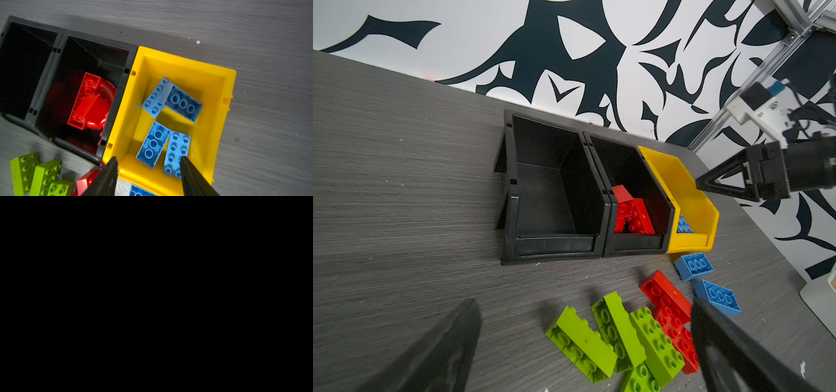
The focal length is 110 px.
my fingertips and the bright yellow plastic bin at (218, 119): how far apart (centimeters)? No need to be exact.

8 centimetres

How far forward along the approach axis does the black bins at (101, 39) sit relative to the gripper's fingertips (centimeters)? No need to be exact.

11 centimetres

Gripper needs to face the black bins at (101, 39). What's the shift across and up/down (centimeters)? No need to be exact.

Left 7 centimetres / up 9 centimetres

